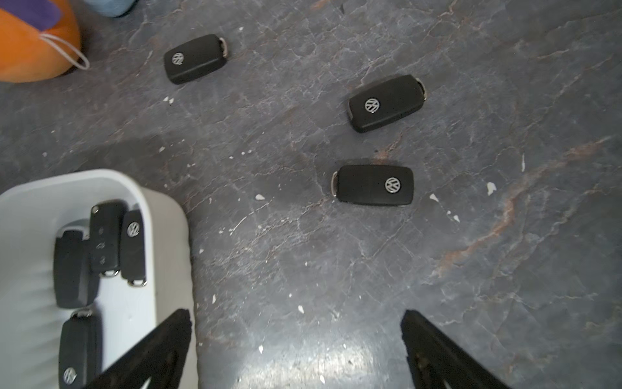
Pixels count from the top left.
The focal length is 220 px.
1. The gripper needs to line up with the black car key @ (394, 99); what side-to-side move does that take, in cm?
right by 8.3 cm
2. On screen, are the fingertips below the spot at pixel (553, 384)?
nope
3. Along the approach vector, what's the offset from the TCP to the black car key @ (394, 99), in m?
0.149 m
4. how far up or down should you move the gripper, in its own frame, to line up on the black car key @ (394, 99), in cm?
up by 7.2 cm
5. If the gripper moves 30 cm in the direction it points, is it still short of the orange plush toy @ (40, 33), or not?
nope
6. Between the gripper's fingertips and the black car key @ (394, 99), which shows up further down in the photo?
the gripper's fingertips
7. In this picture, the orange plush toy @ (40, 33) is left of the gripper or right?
left
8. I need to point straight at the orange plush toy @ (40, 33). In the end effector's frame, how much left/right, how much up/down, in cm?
left by 24.5 cm, up by 12.3 cm
